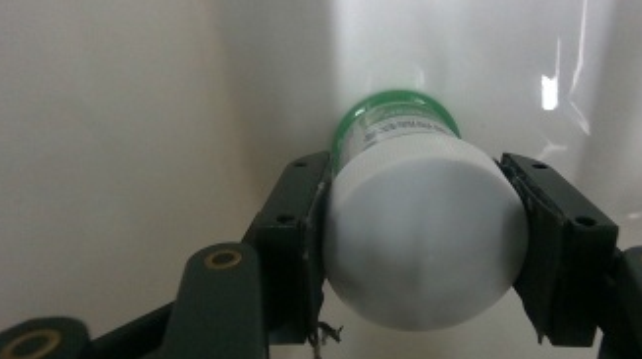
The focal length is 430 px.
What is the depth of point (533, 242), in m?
0.083
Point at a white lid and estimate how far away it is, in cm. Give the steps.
Pixel: (427, 238)
Endpoints: (326, 231), (527, 231)
Span in the image = 527 - 326 = 201 px
Actual span: about 3.9 cm
Distance = focal length * actual span / span in the image = 430 * 3.9 / 201 = 8.3 cm
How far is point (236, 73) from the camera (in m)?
0.126
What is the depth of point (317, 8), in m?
0.118
